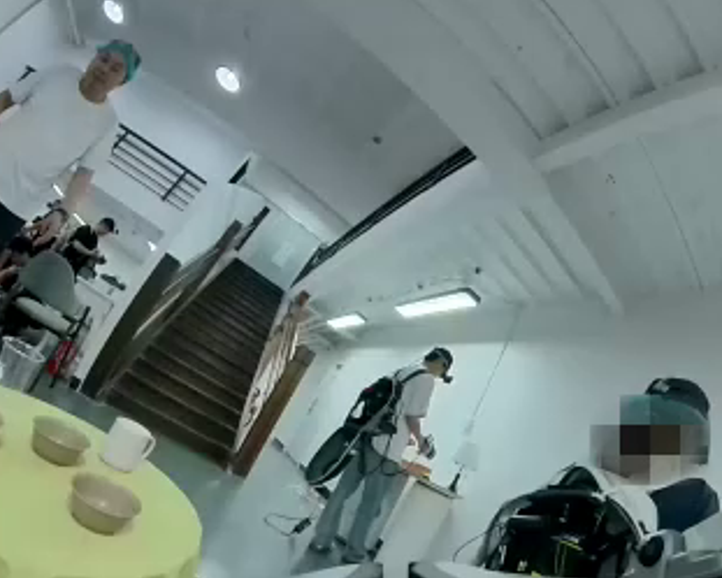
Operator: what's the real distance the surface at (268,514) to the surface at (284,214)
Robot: About 21.9 feet
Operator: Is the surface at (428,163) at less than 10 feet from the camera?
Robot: Nope
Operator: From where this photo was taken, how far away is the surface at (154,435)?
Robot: About 7.8 feet
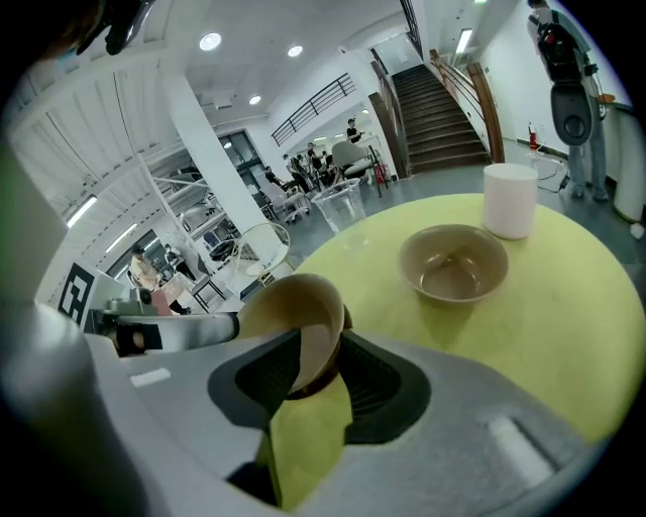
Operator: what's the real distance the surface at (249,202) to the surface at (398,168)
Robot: About 6.6 feet
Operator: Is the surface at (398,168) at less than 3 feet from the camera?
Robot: Nope
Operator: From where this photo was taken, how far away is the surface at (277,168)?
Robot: About 20.4 feet
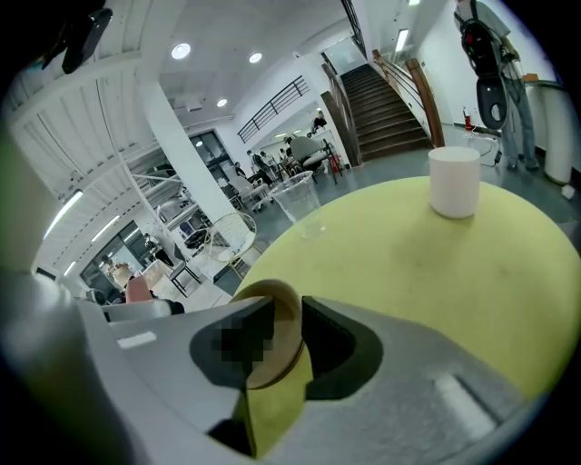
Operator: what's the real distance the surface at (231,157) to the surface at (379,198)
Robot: About 24.8 feet
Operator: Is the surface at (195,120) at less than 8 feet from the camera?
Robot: Nope
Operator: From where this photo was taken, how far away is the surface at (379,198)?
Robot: About 0.9 feet
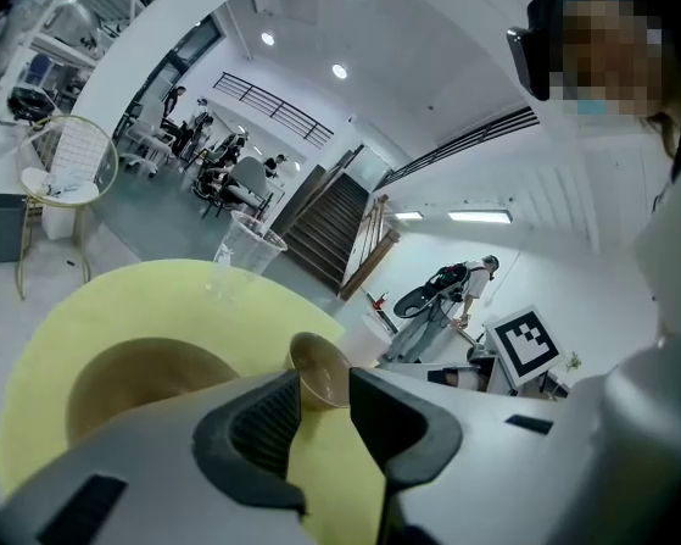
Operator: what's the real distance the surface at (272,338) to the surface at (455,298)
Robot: About 6.0 feet
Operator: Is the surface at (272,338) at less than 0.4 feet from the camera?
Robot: Nope
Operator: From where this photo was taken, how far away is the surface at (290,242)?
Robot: About 8.9 feet
